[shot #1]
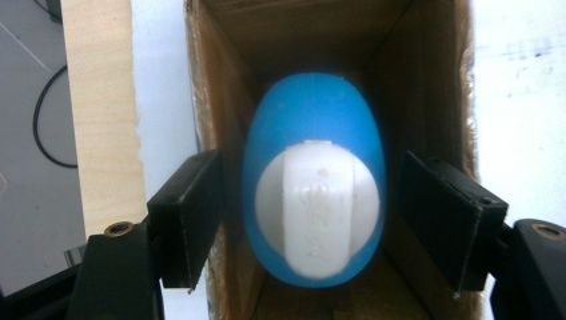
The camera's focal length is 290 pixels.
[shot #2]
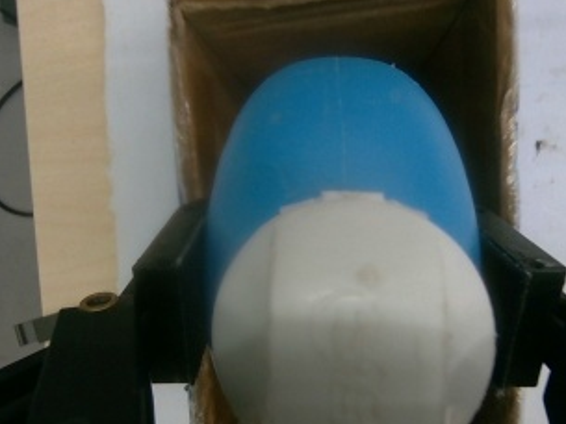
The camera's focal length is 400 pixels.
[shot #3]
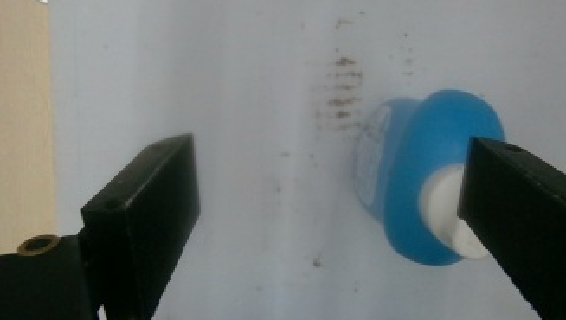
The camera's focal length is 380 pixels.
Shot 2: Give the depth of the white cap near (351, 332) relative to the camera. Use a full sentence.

From where the picture was taken, the white cap near (351, 332) is about 2.3 inches away.

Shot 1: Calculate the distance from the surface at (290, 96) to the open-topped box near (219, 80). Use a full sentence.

Going straight from the surface at (290, 96) to the open-topped box near (219, 80) covers 1.8 inches.

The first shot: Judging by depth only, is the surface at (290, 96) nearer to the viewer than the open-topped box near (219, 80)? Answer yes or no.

yes

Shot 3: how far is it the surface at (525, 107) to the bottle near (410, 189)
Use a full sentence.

The estimated distance from the bottle near (410, 189) to the surface at (525, 107) is 8.8 inches.

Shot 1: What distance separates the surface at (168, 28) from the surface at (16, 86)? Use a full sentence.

The real-world distance between the surface at (168, 28) and the surface at (16, 86) is approximately 46.2 inches.

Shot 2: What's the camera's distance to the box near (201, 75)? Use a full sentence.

The depth of the box near (201, 75) is 5.6 inches.

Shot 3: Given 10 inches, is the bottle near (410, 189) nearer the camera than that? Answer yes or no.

yes

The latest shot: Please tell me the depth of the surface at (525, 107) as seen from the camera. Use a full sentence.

The picture puts the surface at (525, 107) at a depth of 12.2 inches.

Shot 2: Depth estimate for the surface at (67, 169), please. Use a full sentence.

The distance from the camera to the surface at (67, 169) is 13.3 inches.

